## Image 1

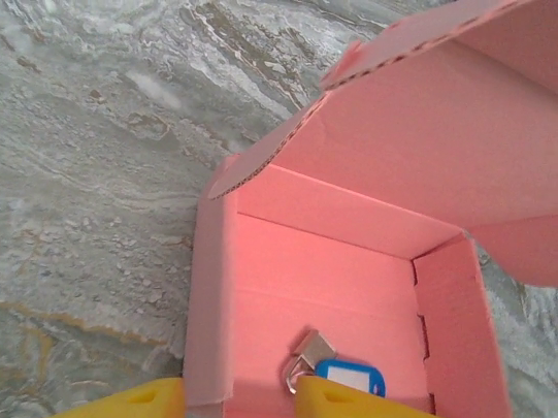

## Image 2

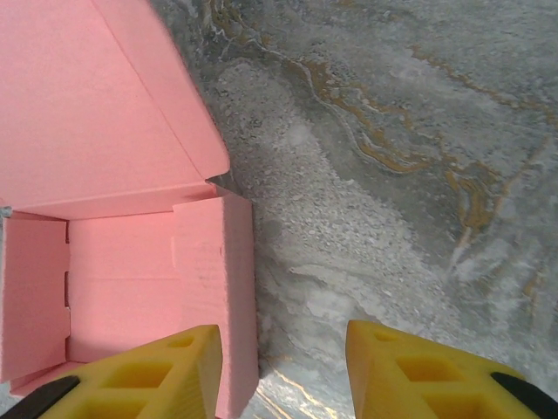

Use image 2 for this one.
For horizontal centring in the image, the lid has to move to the right.
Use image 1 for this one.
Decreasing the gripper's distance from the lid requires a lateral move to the right.
